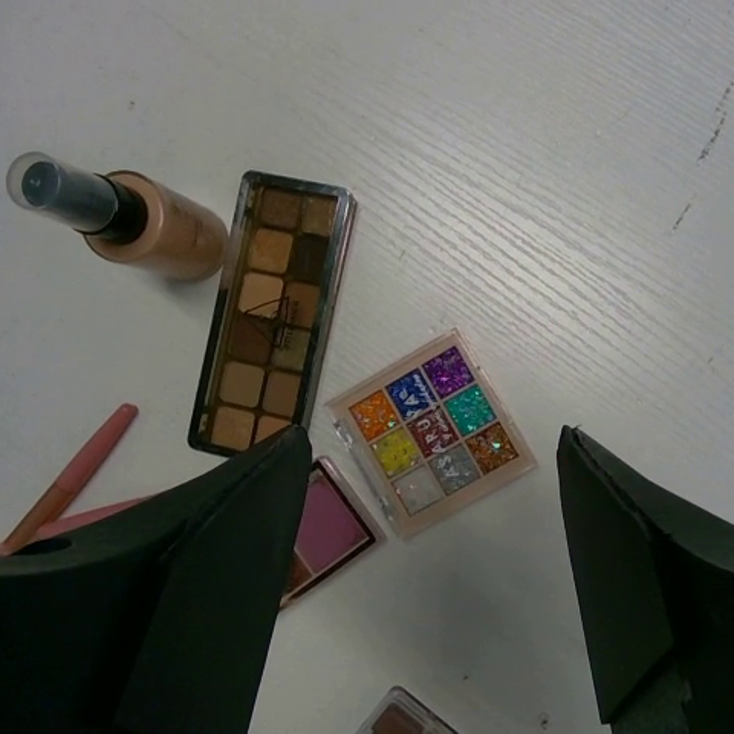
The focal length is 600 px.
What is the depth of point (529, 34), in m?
0.266
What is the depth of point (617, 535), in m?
0.100
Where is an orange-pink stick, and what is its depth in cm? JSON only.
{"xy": [74, 476], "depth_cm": 28.3}
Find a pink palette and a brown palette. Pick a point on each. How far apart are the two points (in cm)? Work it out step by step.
Pink palette: at (331, 525), depth: about 27.0 cm
Brown palette: at (274, 314), depth: about 27.2 cm
Offset across the image: about 9.9 cm
Depth offset = 27.2 - 27.0 = 0.2 cm
Total distance = sqrt(offset across the image^2 + depth offset^2) = sqrt(9.9^2 + 0.2^2) = 9.9 cm
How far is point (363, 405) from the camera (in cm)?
26.9
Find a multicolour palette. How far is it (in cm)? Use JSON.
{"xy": [441, 407], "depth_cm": 26.5}
